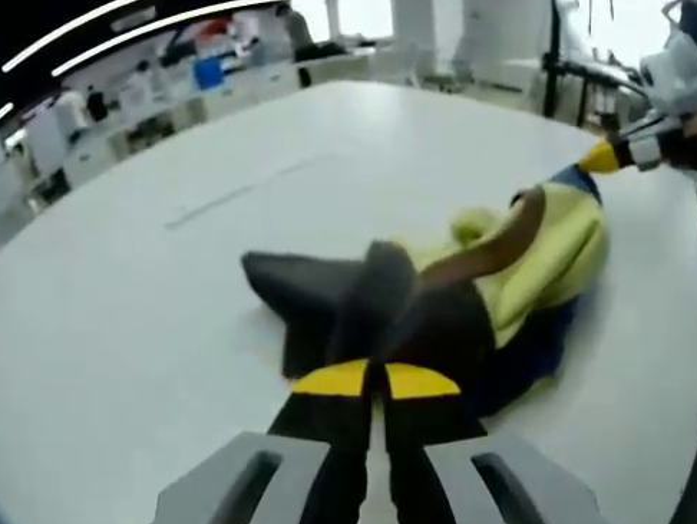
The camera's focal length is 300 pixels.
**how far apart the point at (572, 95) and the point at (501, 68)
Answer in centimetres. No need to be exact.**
289 cm

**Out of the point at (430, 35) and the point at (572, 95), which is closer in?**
The point at (572, 95)

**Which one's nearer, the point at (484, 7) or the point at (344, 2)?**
The point at (484, 7)

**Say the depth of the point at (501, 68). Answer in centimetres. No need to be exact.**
338 cm

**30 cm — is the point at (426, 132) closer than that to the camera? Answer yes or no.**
No

